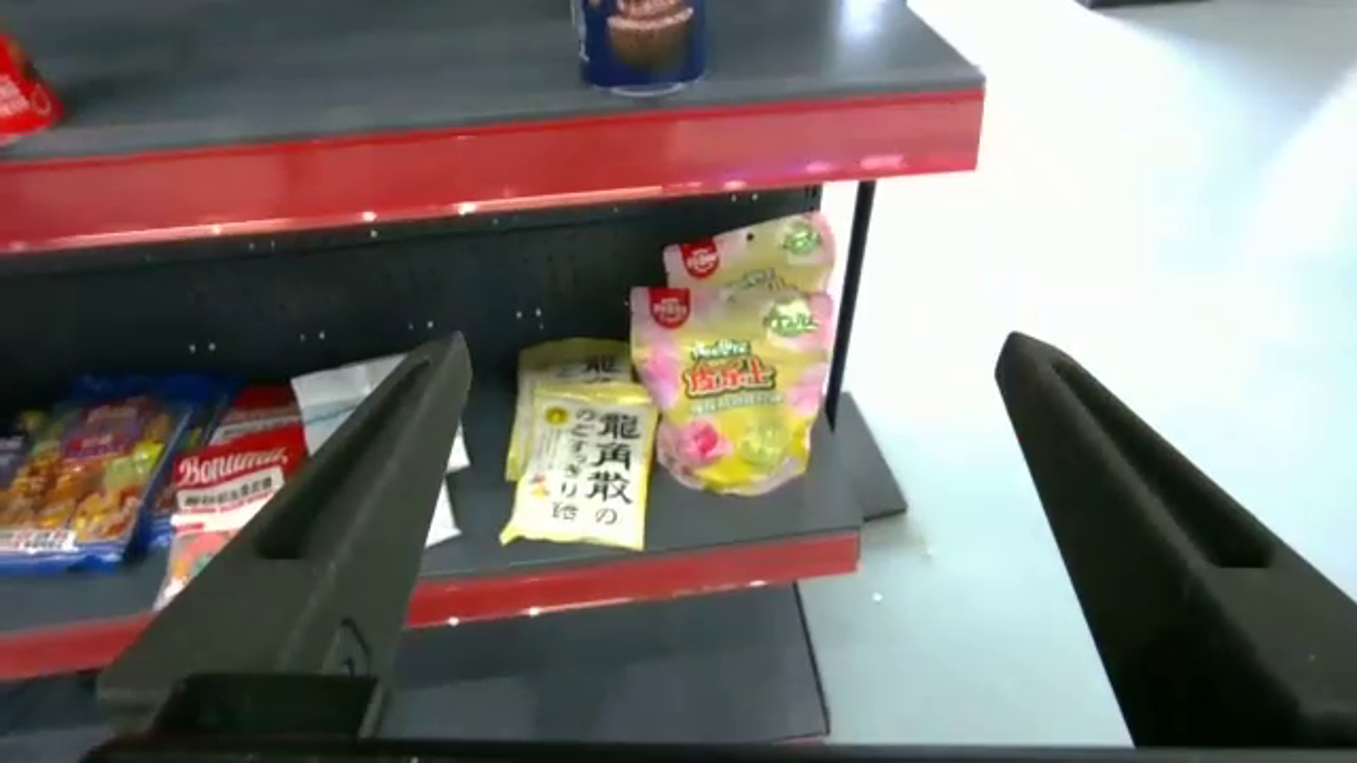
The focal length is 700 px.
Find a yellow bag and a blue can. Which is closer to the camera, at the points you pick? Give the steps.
Yellow bag: pixel (582, 490), depth ≈ 66.4 cm
Blue can: pixel (643, 34), depth ≈ 31.8 cm
Comparison: 31.8 < 66.4
Closer to the camera: blue can
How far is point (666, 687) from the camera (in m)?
0.975
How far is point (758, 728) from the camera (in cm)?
94.4
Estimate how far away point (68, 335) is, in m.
0.751
